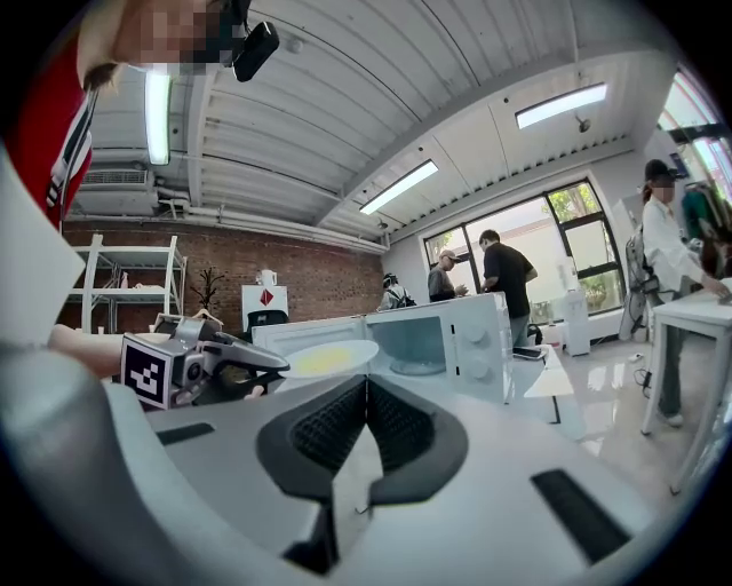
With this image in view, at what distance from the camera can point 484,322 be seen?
0.28 meters

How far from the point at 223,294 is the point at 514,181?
13.809ft

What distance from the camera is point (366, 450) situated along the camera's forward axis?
0.22 m

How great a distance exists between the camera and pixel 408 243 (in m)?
3.26

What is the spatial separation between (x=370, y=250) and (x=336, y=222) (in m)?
0.89

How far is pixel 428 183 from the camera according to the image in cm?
209.4

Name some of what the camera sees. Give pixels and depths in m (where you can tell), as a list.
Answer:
- microwave [452,333]: 0.336 m
- plate [328,361]

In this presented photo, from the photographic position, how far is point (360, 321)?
0.54 metres

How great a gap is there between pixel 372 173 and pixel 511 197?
6.868 feet

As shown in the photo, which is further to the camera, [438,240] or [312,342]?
[438,240]

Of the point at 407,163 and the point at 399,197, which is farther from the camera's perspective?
the point at 399,197

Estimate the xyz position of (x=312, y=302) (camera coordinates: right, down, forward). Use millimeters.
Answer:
(-824, 203, 2556)

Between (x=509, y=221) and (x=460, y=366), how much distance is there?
3.02 m

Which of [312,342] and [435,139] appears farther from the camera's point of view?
[435,139]

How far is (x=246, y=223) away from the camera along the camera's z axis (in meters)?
1.86

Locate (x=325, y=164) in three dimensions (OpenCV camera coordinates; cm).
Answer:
(-45.5, -137.2, 162.2)

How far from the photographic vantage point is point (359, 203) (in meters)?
2.36

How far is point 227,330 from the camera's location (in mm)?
1698
